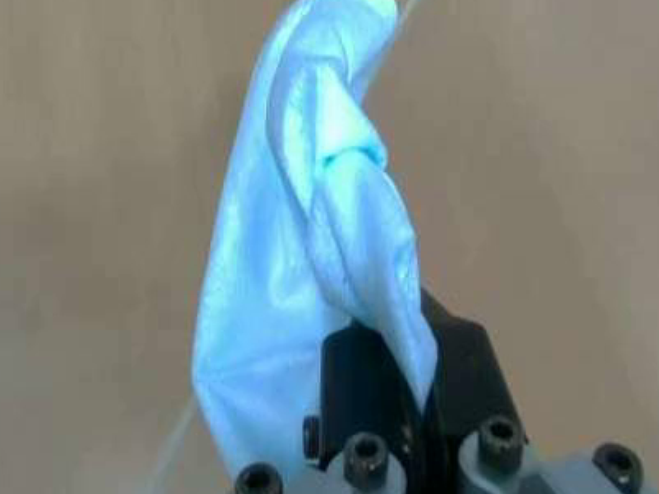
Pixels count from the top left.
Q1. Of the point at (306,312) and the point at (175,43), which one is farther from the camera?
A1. The point at (175,43).

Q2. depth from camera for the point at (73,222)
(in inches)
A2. 8.6 in.

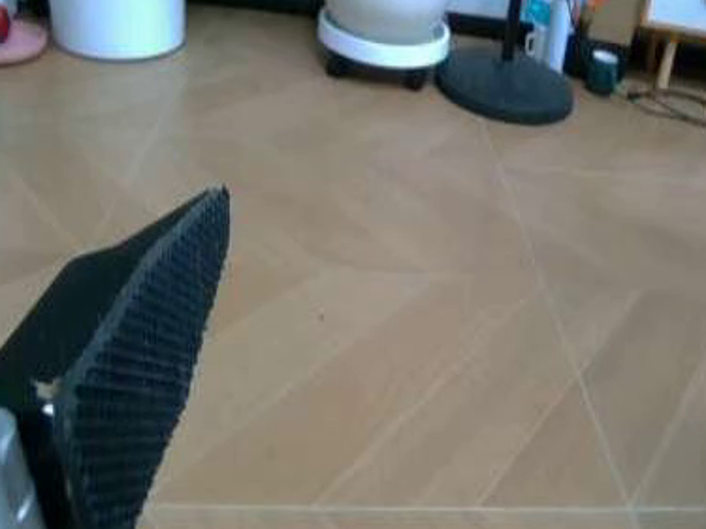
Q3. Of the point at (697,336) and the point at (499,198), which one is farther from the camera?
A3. The point at (499,198).

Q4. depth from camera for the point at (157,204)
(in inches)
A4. 47.5 in.

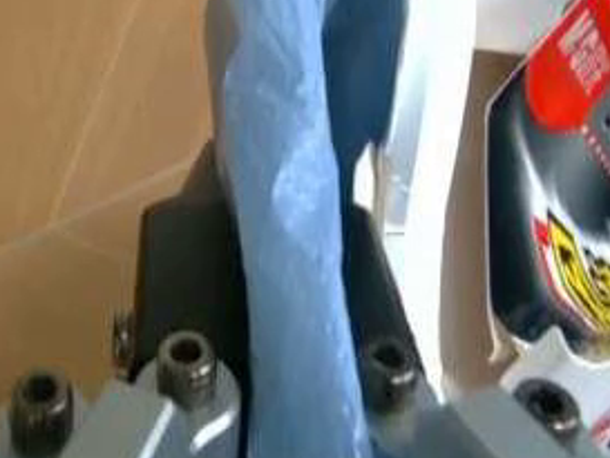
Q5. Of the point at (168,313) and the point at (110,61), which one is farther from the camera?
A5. The point at (110,61).

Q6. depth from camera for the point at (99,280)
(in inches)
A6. 19.3 in.

